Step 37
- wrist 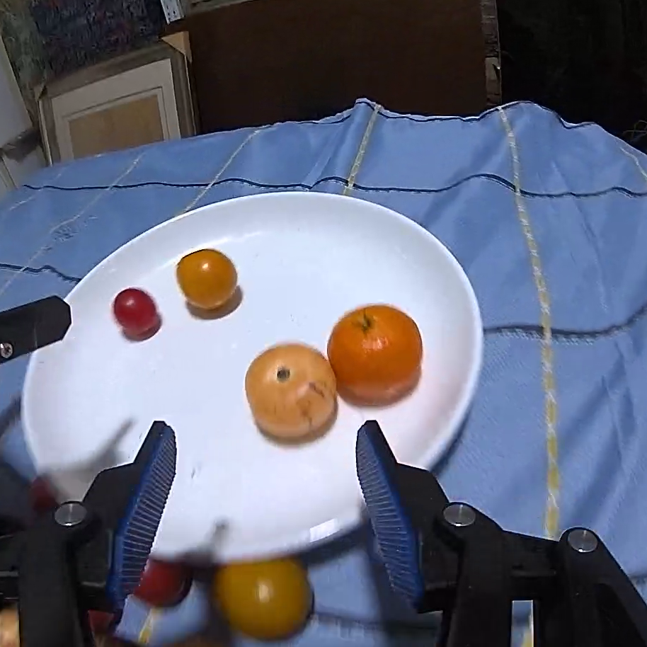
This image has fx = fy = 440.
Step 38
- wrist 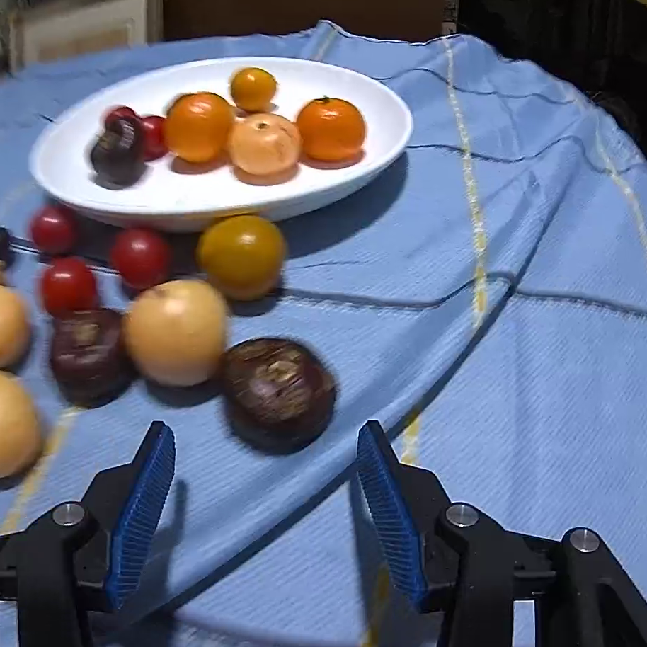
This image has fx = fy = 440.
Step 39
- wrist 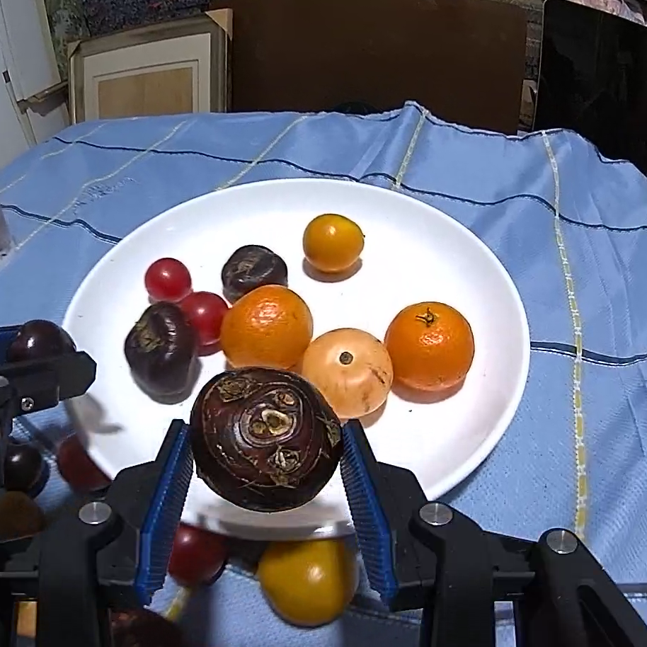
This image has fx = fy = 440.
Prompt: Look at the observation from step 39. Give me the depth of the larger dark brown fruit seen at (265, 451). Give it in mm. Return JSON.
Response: {"value_mm": 105}

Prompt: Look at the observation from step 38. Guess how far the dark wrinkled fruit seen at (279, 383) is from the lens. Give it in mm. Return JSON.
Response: {"value_mm": 144}

